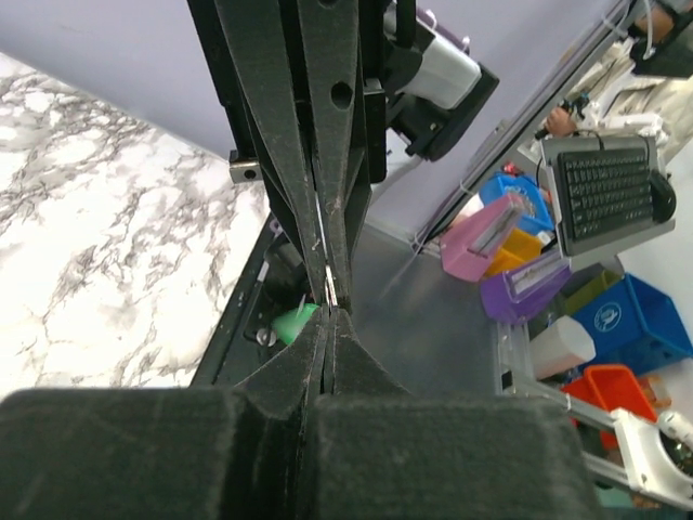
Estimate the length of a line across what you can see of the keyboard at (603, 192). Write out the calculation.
Actual size ~ 12.8 cm
Edges: (600, 151), (607, 232)
Size in pixels = sqrt((607 - 600)**2 + (232 - 151)**2) = 81 px
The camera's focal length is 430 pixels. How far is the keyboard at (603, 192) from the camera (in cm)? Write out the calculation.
Distance from the camera = focal length * actual size / size in pixels = 430 * 12.8 / 81 = 68.0 cm
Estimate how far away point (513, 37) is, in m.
0.637
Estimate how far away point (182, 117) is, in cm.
83.8
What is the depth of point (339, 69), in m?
0.152
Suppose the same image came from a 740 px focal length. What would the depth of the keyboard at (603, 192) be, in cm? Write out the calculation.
Distance from the camera = focal length * actual size / size in pixels = 740 * 12.8 / 81 = 116.9 cm
